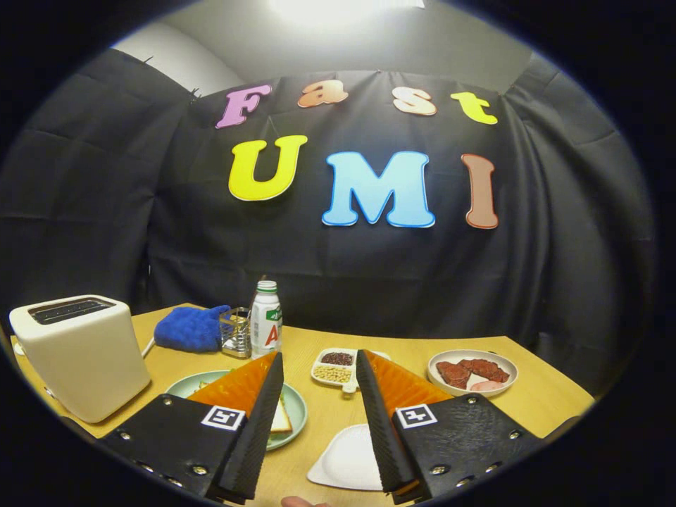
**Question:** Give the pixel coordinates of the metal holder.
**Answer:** x=235, y=332

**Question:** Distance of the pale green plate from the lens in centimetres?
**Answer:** 24.9 centimeters.

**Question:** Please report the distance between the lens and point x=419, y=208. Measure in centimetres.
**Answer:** 67.6 centimeters.

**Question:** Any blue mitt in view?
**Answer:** Yes.

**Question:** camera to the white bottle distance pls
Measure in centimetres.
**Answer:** 39.2 centimeters.

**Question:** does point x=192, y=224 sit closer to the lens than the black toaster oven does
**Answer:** I don't see any black toaster oven in this image.

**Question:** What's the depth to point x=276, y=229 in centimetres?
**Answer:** 75.5 centimeters.

